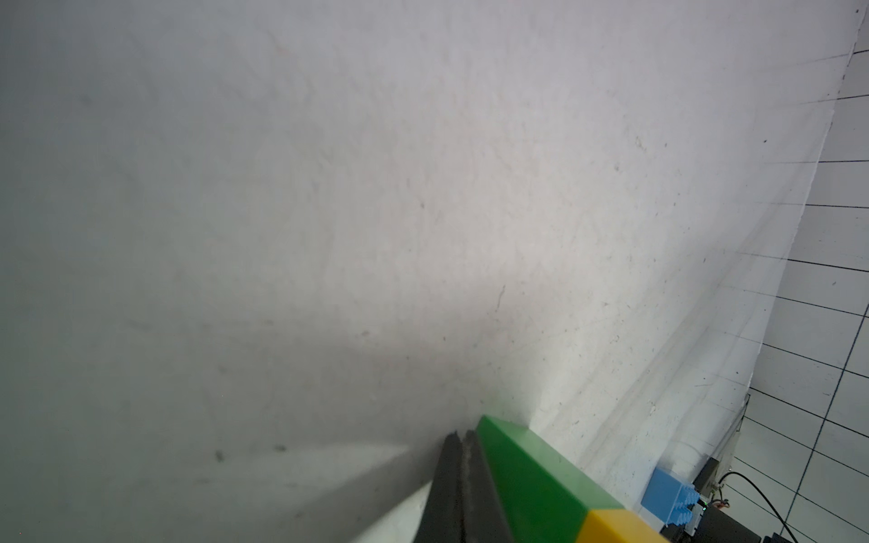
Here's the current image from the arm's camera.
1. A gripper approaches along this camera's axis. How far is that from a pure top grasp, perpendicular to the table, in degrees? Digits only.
36
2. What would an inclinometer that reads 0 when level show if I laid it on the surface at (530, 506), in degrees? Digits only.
76
